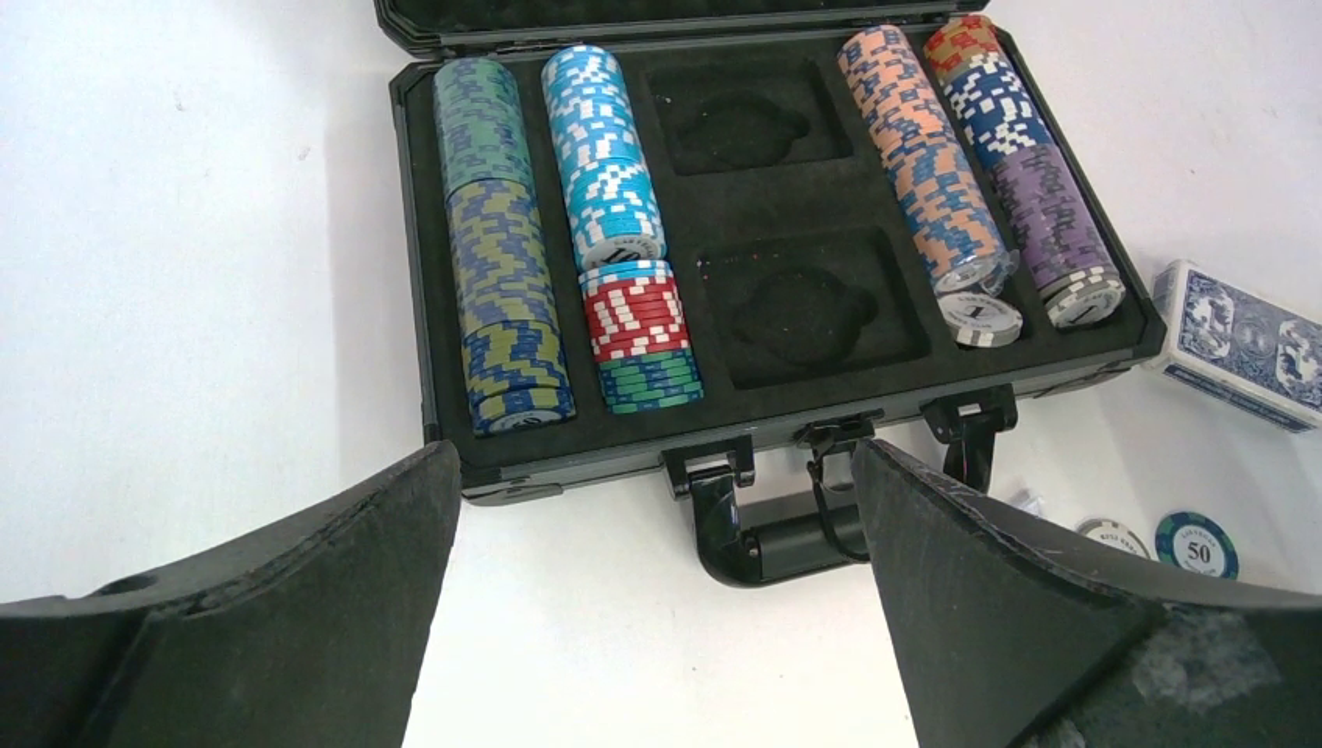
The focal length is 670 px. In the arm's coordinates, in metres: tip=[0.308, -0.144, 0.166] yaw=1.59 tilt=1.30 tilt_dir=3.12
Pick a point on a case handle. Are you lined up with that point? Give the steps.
Case handle: at (778, 536)
Going straight down, the gripper lands at: (615, 560)
Gap right in the picture: about 0.067 m
Gap up in the picture: about 0.008 m
Picture right, in the arm's axes = (cos(yaw), sin(yaw)) = (cos(1.59), sin(1.59)) = (-0.019, 1.000)
Picture up, in the arm's axes = (-sin(yaw), cos(yaw)) = (-1.000, -0.019)
Move = gap right * picture right + gap up * picture up = 0.067 * (-0.019, 1.000) + 0.008 * (-1.000, -0.019) = (-0.009, 0.067) m
New position = tip + move = (0.308, -0.144) + (-0.009, 0.067) = (0.299, -0.077) m
Distance to move = sqrt((-0.009)^2 + 0.067^2) = 0.068 m
Lined up (within 0.02 m)? 0.068 >= 0.02, so no
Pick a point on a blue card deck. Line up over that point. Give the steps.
Blue card deck: at (1247, 335)
Going straight down, the gripper lands at: (615, 560)
Gap right in the picture: about 0.332 m
Gap up in the picture: about 0.117 m
Picture right, in the arm's axes = (cos(yaw), sin(yaw)) = (cos(1.59), sin(1.59)) = (-0.019, 1.000)
Picture up, in the arm's axes = (-sin(yaw), cos(yaw)) = (-1.000, -0.019)
Move = gap right * picture right + gap up * picture up = 0.332 * (-0.019, 1.000) + 0.117 * (-1.000, -0.019) = (-0.123, 0.330) m
New position = tip + move = (0.308, -0.144) + (-0.123, 0.330) = (0.185, 0.186) m
Distance to move = sqrt((-0.123)^2 + 0.330^2) = 0.352 m
Lined up before moving (within 0.02 m)? 0.352 >= 0.02, so no
